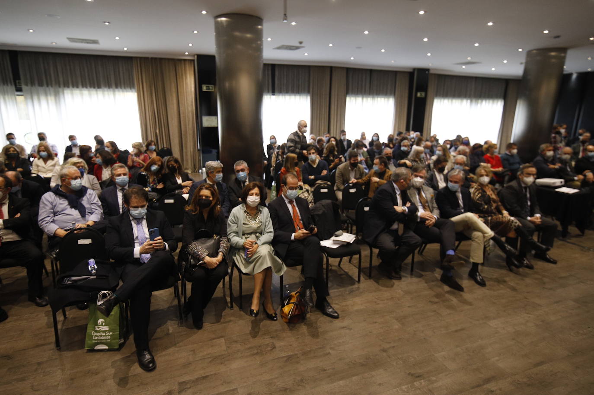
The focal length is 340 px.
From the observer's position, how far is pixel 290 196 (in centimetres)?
386

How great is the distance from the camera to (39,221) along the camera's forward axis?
12.1ft

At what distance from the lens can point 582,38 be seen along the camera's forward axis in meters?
8.38

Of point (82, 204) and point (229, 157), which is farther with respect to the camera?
point (229, 157)

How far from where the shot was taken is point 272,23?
7.33 meters

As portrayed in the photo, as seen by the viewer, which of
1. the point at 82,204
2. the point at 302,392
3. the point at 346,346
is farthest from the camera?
the point at 82,204

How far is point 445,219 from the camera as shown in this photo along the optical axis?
4566 mm

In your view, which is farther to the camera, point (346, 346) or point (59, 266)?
point (59, 266)

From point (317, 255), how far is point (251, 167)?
3716 mm

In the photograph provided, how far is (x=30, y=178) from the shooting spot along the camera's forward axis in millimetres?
5305

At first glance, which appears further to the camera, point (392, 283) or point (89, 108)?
point (89, 108)

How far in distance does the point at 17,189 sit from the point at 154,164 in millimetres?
1652

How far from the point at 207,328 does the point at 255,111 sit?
456 cm

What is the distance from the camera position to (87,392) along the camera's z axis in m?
2.53

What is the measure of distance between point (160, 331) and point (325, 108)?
1173 cm

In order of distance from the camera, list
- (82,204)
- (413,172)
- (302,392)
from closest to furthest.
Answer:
(302,392) → (82,204) → (413,172)

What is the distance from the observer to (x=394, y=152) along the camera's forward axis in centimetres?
898

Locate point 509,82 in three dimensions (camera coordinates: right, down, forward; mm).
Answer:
(10301, -5574, 16656)

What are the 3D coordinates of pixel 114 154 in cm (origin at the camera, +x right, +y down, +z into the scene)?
(-401, -93, 756)

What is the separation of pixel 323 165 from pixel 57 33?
7.24 metres

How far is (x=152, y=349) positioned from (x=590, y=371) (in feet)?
12.1

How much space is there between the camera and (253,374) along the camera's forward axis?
9.00ft

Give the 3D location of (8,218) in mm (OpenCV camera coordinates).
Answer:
(-3052, 217, 3646)
